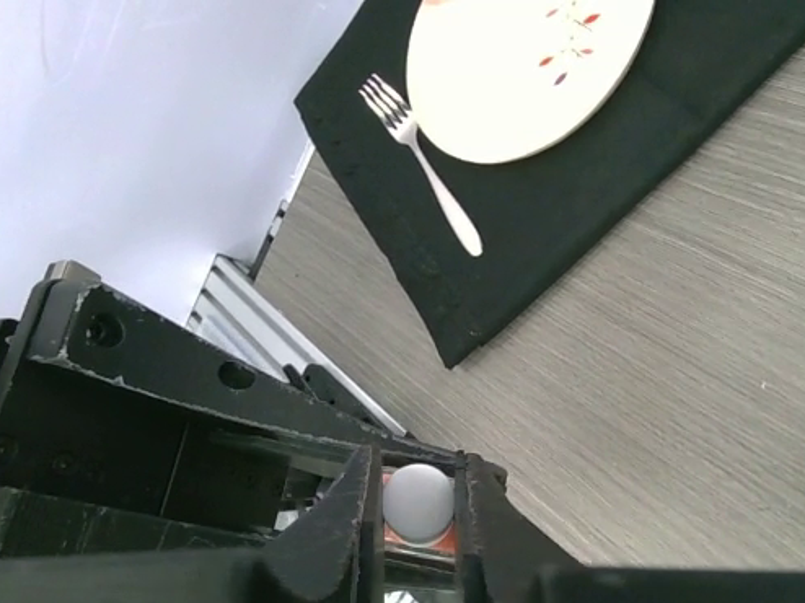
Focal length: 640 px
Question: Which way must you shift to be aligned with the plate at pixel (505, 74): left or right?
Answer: right

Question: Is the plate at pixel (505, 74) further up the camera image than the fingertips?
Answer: yes

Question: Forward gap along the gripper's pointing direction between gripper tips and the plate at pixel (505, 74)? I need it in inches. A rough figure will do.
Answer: 16 in

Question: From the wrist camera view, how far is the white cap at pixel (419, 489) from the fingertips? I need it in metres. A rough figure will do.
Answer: 0.02 m

